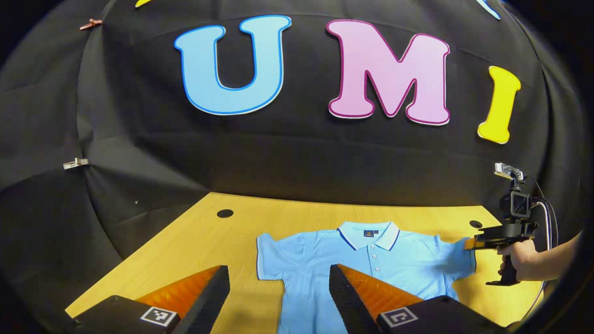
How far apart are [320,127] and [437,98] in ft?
1.133

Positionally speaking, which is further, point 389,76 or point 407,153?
point 407,153

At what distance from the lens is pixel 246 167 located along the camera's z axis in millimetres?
608

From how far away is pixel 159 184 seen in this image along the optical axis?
24.35 inches

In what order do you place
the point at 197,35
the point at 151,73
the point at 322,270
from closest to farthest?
the point at 322,270 → the point at 197,35 → the point at 151,73

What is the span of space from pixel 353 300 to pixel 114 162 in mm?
791

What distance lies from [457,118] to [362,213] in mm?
436

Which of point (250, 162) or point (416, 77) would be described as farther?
point (250, 162)

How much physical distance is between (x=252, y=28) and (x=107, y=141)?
24.55 inches

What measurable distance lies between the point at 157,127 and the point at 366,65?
63.6 centimetres

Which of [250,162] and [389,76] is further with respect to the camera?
[250,162]

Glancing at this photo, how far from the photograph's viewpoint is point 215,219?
54.6 cm

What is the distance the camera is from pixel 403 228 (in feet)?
1.630

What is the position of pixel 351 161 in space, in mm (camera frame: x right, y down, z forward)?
(148, -18, 559)

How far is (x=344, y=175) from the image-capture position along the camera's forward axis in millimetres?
585

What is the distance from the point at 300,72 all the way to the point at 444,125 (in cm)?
42.1

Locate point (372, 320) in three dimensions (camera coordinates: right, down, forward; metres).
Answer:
(0.036, 0.078, 0.066)

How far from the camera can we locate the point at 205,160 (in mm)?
603

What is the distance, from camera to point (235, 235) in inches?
18.83

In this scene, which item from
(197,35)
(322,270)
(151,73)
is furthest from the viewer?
(151,73)

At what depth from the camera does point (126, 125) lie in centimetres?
53.8

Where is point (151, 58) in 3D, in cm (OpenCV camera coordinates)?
(-44.6, -39.8, 44.8)

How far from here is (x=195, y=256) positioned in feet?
1.275
